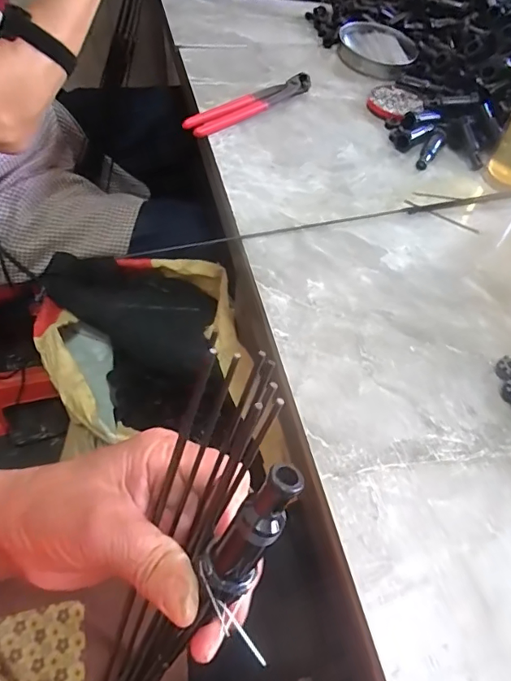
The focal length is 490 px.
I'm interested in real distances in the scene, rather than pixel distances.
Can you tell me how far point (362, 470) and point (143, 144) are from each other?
714 millimetres

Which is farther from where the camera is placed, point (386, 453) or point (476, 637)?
point (386, 453)

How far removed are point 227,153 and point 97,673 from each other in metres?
0.502

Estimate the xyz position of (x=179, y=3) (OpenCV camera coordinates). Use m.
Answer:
(-0.130, -0.579, 0.791)

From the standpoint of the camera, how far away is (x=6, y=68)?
1.601ft

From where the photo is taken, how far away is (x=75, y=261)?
670 mm

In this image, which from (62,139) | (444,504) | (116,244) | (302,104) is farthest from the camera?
(62,139)

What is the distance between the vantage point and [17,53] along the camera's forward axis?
1.601 ft

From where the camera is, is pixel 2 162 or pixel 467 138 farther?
pixel 2 162

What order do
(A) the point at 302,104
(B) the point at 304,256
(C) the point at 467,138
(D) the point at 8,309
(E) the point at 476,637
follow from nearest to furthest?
(E) the point at 476,637 < (B) the point at 304,256 < (C) the point at 467,138 < (A) the point at 302,104 < (D) the point at 8,309

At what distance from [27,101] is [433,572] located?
569 mm

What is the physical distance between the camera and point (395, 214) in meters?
0.513

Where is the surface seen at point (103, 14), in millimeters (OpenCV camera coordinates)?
(-273, -586, 831)

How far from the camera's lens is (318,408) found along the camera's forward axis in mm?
374

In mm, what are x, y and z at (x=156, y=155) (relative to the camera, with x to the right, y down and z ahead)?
(-176, -331, 848)

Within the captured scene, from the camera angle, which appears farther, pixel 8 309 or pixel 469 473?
pixel 8 309

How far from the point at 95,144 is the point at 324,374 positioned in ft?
2.203

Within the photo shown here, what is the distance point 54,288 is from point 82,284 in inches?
1.46

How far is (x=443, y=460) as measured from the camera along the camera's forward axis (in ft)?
1.191

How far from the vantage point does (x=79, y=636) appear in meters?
0.414

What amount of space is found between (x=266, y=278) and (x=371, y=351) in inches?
4.56

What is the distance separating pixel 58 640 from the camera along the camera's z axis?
411mm

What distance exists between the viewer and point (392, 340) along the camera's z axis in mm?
418
